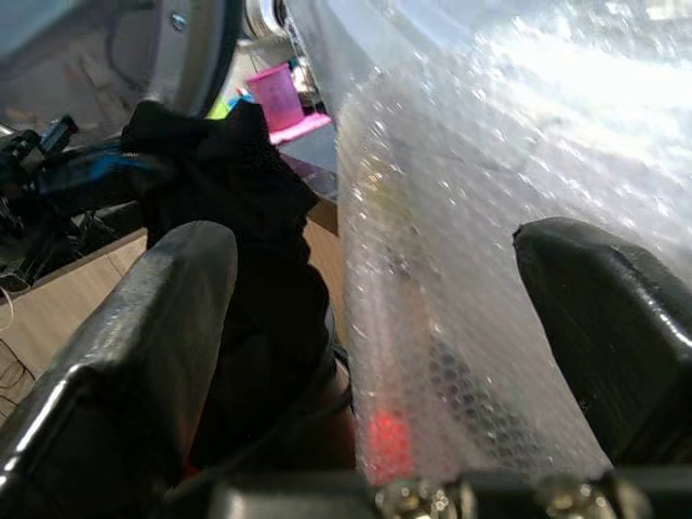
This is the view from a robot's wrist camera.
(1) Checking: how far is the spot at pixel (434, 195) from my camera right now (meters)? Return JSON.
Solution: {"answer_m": 0.193}
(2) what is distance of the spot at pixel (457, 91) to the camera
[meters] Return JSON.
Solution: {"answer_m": 0.165}
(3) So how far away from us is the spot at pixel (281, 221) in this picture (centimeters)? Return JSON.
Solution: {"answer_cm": 30.4}
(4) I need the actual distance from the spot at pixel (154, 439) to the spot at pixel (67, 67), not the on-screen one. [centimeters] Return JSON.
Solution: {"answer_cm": 35.7}
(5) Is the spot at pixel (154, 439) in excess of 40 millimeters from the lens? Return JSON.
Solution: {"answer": true}
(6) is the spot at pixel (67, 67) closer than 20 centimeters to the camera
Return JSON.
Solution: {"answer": false}
